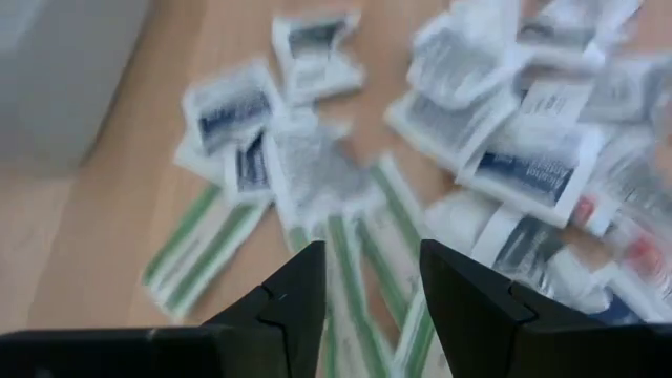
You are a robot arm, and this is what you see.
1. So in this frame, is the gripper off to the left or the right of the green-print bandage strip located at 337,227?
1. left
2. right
2.
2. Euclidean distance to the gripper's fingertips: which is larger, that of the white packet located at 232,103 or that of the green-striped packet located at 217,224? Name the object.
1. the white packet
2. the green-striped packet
1.
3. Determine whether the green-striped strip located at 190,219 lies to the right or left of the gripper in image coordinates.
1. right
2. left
2.
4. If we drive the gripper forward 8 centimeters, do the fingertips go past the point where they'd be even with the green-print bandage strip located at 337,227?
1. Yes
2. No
1.
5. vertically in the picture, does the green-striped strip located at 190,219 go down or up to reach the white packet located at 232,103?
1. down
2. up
2.
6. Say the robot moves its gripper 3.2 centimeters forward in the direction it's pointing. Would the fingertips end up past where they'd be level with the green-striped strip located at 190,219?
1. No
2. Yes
1.
